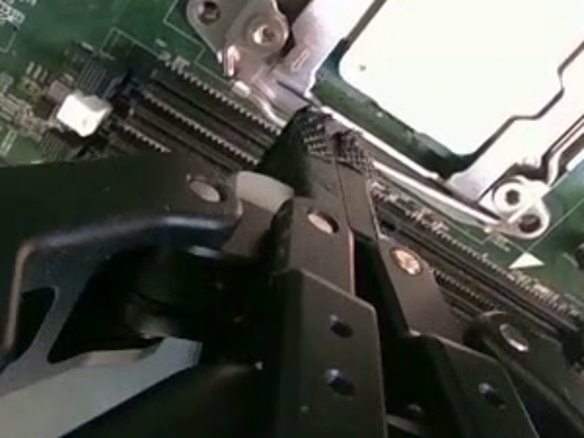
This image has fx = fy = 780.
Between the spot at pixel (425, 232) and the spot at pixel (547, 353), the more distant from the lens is the spot at pixel (425, 232).
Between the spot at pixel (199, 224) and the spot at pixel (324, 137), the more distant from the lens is the spot at pixel (324, 137).
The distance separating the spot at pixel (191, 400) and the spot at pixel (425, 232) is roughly 5.0 inches.
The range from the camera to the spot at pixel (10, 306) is 2.9 inches.
